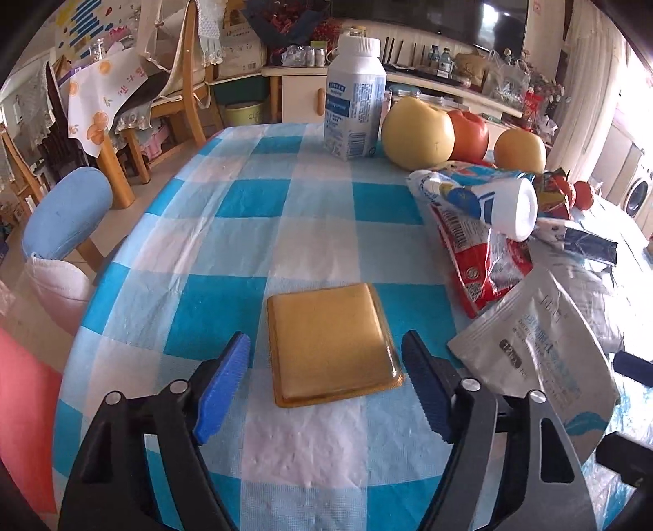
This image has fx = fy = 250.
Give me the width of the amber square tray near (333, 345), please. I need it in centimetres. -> Around 6.1 centimetres.
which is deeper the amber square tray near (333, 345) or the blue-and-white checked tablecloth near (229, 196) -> The blue-and-white checked tablecloth.
